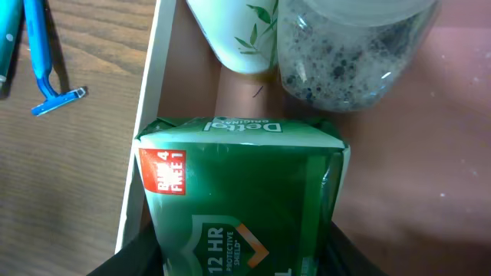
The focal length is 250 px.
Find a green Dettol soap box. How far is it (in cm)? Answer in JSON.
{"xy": [242, 175], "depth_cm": 6.1}
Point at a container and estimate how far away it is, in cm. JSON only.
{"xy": [347, 48], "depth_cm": 6.9}
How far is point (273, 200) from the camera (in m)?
0.062
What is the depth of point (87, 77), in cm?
20.4
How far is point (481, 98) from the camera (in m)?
0.155
